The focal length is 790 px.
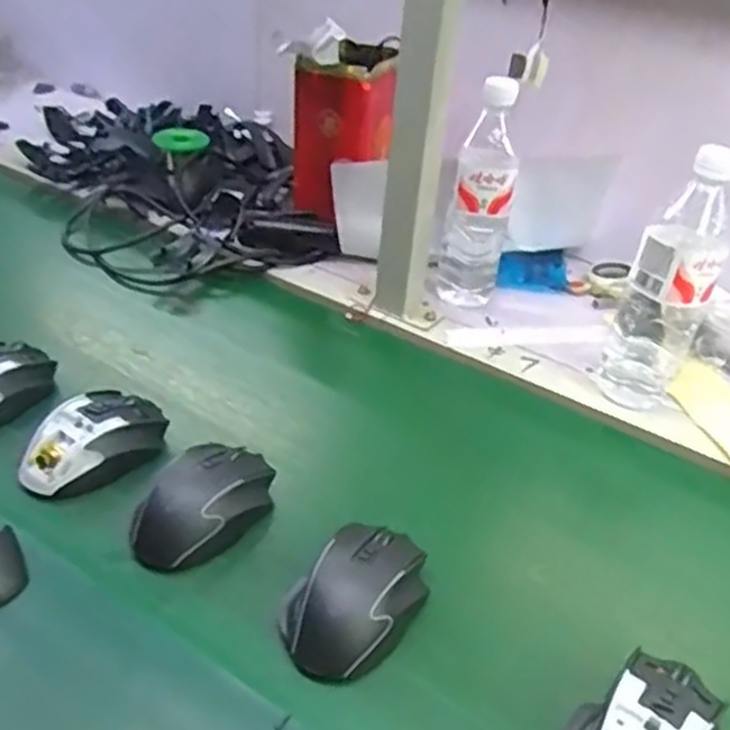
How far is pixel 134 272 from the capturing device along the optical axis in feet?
2.792

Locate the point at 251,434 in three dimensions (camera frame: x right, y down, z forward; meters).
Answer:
(-0.094, 0.057, 0.651)

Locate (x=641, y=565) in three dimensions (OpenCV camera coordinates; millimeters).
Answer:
(306, 222, 867)

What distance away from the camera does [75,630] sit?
1.545ft

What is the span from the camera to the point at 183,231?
2.800ft

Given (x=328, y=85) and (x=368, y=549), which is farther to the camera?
(x=328, y=85)

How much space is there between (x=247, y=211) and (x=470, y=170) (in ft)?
0.784

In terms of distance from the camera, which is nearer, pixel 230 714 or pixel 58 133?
pixel 230 714

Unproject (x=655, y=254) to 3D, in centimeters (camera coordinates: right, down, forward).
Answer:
(23.7, -9.0, 65.2)

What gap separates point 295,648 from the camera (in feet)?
1.549

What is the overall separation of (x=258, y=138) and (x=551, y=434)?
0.522 metres

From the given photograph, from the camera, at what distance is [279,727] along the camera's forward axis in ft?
1.420

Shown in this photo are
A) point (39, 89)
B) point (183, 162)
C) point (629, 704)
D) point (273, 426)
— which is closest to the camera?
point (629, 704)

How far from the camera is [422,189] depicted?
2.415ft

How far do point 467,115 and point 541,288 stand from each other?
22.9 cm

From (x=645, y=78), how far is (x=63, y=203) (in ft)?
2.218

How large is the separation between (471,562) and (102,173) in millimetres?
667

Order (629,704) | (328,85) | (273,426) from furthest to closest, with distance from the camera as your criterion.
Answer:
(328,85) > (273,426) > (629,704)

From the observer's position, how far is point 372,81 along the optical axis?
826mm

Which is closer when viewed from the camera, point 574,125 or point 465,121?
point 465,121

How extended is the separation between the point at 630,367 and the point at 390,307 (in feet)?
0.785

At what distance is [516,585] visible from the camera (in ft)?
3.008

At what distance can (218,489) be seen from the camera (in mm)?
547
